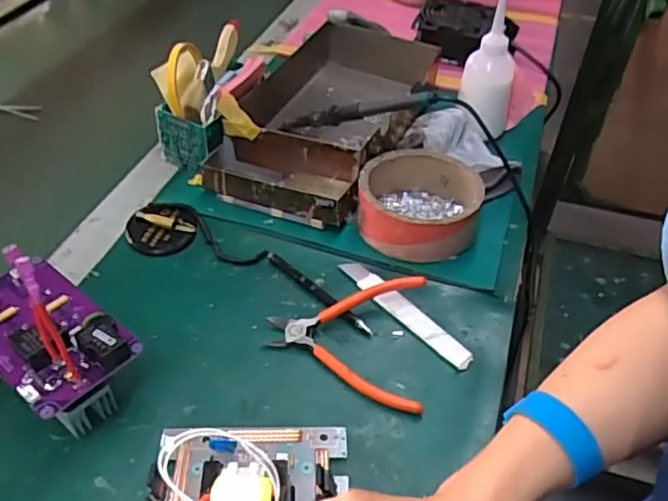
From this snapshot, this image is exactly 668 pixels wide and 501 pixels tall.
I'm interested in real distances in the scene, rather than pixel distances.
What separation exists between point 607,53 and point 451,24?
382 mm

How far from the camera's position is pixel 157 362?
1.656 feet

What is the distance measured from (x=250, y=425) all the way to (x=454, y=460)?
0.518 ft

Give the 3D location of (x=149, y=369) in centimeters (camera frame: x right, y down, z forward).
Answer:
(-15.3, 9.9, 49.7)

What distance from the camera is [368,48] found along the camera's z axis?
0.85 m

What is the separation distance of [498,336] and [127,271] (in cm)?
35.3

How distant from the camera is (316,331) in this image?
0.54m

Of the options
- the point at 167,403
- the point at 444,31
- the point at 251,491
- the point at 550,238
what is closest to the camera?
the point at 251,491

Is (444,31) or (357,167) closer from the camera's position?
(357,167)

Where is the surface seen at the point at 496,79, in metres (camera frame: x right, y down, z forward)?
(0.191, -0.198, 0.735)

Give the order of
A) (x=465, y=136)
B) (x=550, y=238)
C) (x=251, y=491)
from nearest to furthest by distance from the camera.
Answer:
(x=251, y=491), (x=465, y=136), (x=550, y=238)

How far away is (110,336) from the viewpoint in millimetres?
423

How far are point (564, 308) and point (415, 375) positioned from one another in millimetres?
927

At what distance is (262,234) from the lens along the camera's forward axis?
0.62m

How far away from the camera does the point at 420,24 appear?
92.8 centimetres

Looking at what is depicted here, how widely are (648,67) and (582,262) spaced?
0.53 m

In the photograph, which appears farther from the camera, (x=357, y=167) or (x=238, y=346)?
(x=357, y=167)

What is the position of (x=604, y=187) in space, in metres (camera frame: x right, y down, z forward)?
(0.587, -0.133, 1.340)

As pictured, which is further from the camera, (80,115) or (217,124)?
(80,115)

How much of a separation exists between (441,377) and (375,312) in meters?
0.09

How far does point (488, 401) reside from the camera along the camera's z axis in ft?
1.62

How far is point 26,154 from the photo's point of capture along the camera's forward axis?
30.16 inches

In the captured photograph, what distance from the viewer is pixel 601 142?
1205 mm
